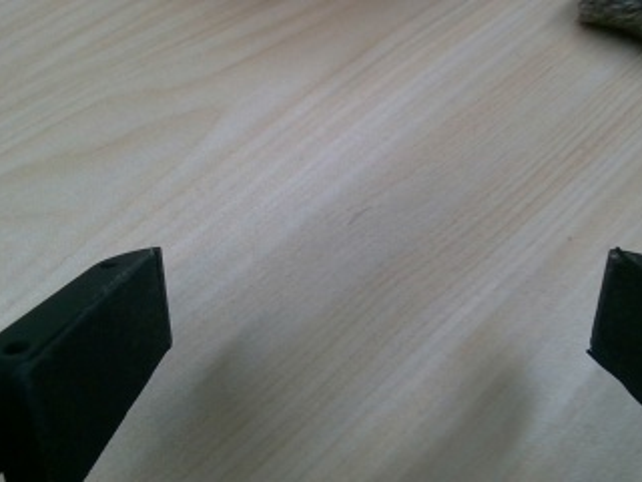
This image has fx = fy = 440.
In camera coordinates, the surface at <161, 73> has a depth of 6.1 in.
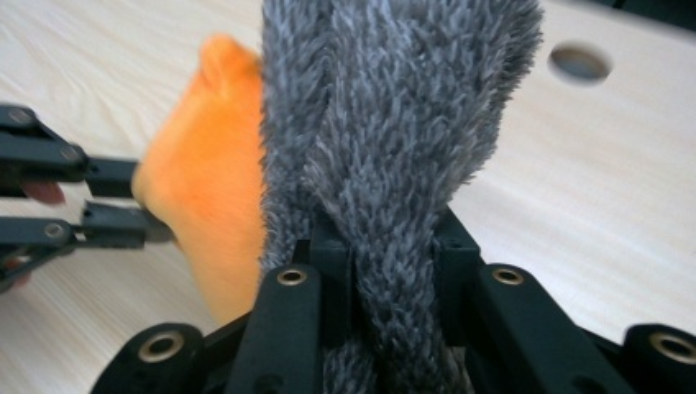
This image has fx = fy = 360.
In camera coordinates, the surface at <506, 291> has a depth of 2.6 in.
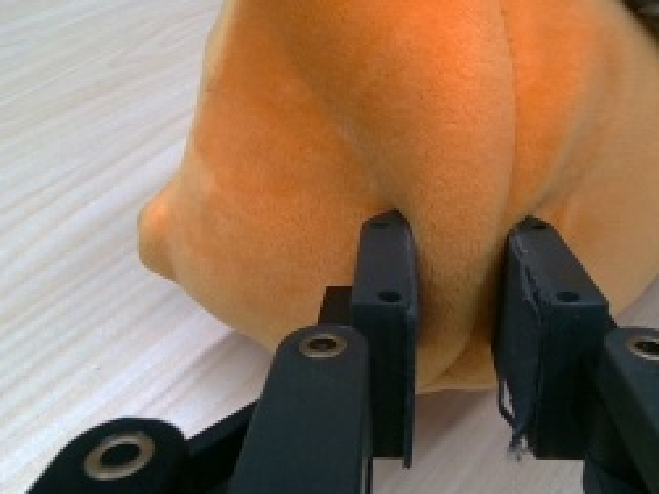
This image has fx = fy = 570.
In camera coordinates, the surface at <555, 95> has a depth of 4.1 in.
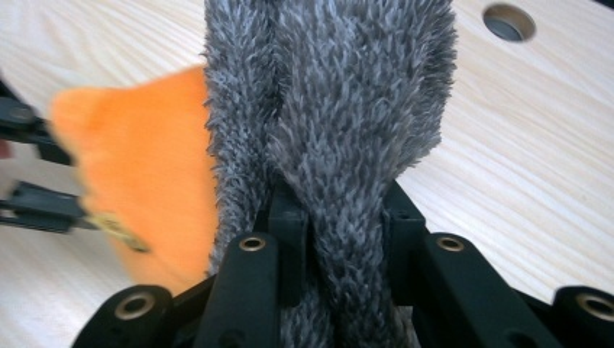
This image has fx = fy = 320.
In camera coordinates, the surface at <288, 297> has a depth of 2.9 in.
